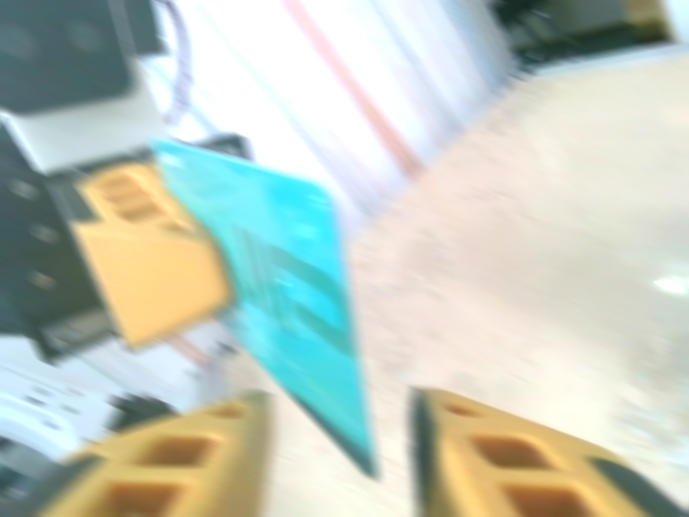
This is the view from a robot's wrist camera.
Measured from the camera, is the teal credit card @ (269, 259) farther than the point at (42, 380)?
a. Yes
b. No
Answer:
b
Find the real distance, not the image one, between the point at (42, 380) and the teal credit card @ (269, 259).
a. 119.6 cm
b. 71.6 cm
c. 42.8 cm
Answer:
c
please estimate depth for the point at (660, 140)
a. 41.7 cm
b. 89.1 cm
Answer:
a
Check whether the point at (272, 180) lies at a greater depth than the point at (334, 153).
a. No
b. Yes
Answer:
a
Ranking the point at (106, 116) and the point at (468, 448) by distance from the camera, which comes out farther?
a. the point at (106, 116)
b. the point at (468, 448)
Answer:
a
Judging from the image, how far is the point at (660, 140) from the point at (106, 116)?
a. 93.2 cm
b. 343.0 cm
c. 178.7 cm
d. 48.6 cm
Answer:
d
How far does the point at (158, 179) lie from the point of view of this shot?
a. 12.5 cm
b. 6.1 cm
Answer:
a
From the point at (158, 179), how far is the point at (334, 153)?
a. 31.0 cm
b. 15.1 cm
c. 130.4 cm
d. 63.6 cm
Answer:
d
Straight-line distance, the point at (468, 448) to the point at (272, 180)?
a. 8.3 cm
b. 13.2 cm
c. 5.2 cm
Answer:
c
